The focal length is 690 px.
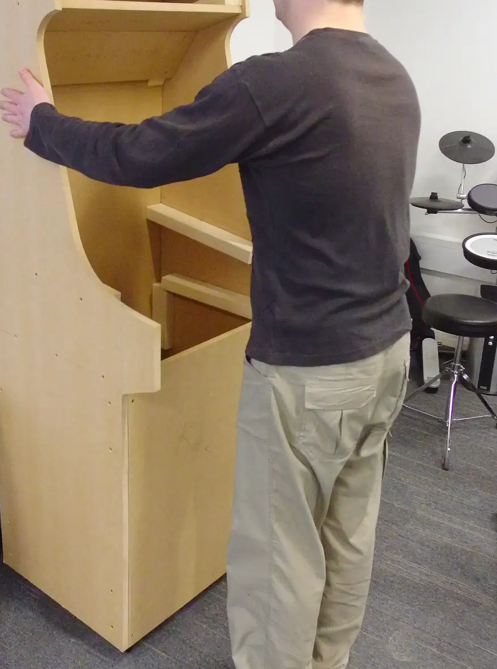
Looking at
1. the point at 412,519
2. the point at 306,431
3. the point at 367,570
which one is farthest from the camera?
the point at 412,519

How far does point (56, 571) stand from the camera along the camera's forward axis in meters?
1.72

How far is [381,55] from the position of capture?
1154mm

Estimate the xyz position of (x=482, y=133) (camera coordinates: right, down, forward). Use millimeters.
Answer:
(1077, -926, 3178)

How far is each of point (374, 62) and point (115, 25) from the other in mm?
608

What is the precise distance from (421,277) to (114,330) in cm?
233

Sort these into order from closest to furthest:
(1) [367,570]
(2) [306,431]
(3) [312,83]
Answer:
(3) [312,83], (2) [306,431], (1) [367,570]

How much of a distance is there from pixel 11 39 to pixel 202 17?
43cm

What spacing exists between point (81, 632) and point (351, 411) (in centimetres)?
95

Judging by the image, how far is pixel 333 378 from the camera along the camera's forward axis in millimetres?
1227

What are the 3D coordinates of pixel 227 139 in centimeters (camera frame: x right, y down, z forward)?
(-3, -31, 107)

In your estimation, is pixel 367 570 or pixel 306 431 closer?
pixel 306 431

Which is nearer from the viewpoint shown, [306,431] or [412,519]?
[306,431]

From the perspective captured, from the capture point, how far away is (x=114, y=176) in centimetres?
116

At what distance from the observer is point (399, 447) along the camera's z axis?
2655 millimetres

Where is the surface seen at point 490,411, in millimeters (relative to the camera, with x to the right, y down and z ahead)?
(993, 313, 2878)

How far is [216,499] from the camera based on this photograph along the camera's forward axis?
175 centimetres

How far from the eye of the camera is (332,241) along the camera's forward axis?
3.82ft

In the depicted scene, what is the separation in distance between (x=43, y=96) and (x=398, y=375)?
85 centimetres

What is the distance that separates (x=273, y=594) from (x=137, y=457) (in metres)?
0.39

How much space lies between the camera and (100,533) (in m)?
1.56

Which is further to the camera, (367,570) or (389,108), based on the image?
(367,570)

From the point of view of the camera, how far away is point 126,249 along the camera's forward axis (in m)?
1.84
